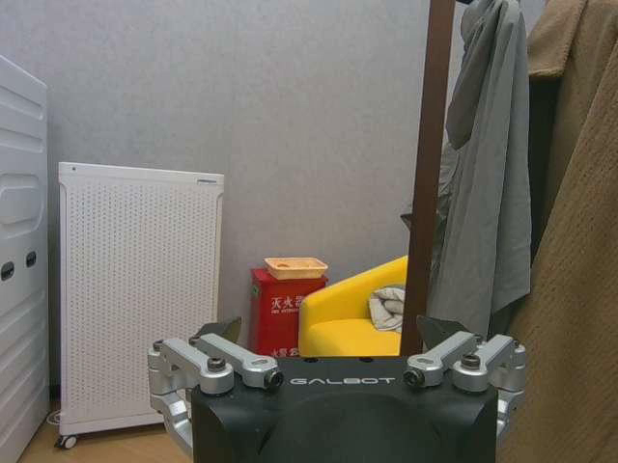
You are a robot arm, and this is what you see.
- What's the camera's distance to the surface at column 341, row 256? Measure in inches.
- approximately 70.0 inches
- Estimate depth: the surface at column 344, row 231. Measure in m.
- approximately 1.769 metres
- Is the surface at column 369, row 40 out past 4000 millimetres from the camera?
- no
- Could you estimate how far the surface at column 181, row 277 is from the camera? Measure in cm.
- approximately 119.2 centimetres
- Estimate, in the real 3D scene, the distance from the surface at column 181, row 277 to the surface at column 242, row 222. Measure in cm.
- approximately 45.5 centimetres
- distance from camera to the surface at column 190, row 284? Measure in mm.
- approximately 1208 millimetres
